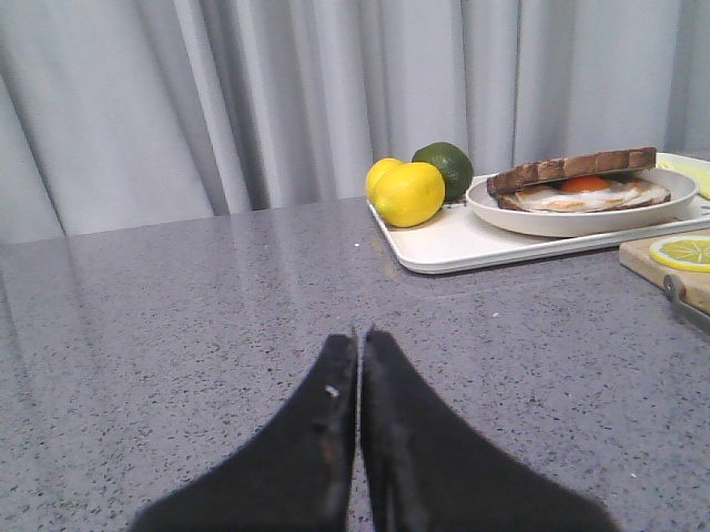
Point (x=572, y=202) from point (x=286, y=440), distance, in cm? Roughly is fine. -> 45 centimeters
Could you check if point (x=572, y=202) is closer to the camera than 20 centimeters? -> no
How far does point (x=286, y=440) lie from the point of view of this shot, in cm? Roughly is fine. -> 8 centimeters
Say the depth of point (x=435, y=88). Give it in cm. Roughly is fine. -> 70 centimeters
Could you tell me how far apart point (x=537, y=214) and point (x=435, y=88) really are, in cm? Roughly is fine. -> 31 centimeters
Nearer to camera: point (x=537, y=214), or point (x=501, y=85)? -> point (x=537, y=214)
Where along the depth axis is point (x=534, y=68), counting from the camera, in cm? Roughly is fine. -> 71 centimeters
